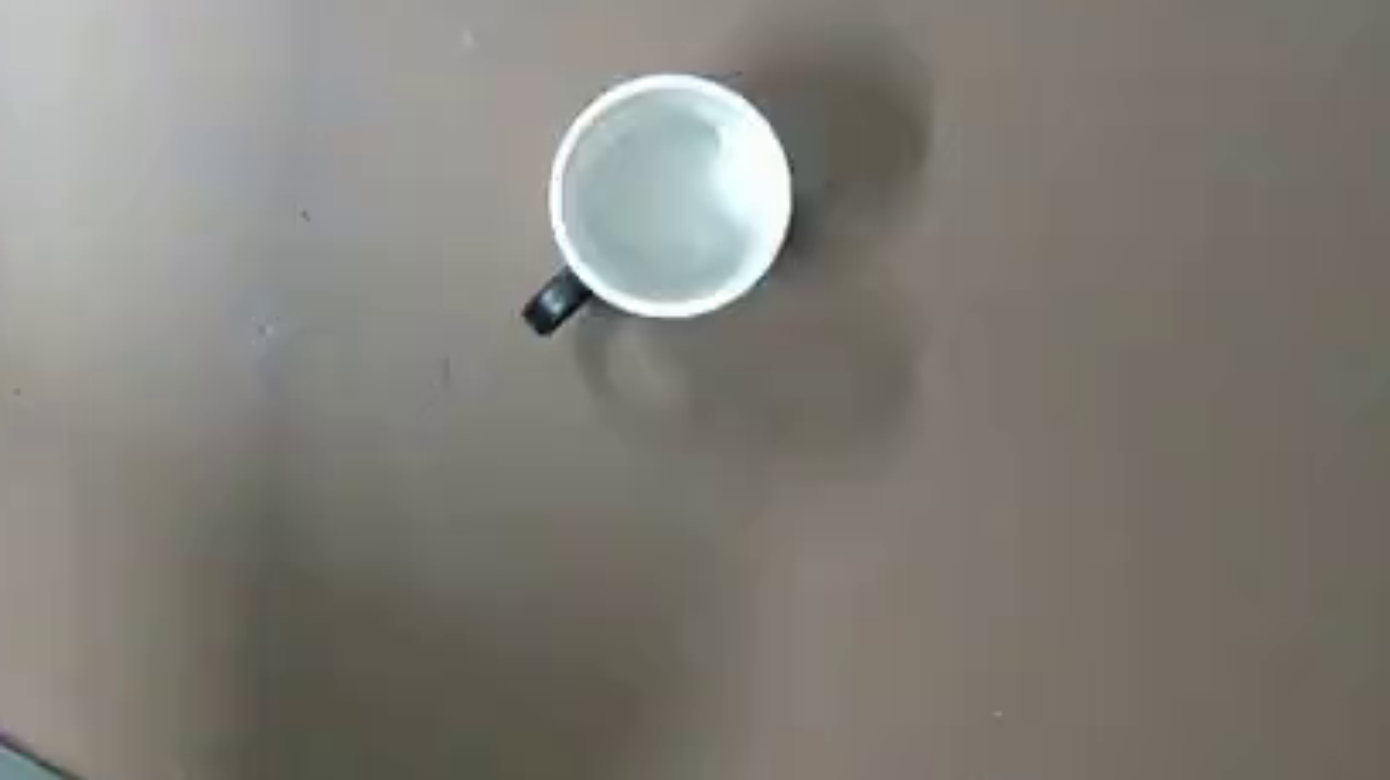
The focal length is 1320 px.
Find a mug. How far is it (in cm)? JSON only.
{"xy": [672, 195], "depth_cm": 59.7}
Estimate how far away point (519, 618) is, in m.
0.61
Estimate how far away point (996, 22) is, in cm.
60.4
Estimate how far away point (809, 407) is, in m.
0.61
